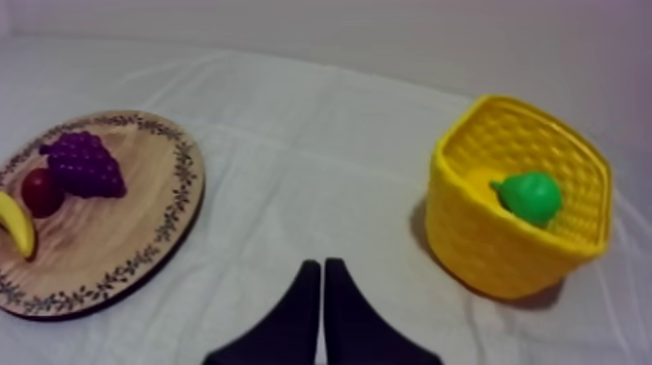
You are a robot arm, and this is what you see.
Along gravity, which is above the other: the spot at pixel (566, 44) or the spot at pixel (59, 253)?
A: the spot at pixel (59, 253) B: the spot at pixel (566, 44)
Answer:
B
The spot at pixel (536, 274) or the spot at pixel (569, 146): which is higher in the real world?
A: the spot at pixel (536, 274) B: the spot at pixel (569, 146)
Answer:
B
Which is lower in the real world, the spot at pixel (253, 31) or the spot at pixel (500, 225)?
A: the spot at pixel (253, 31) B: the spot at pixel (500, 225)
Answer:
A
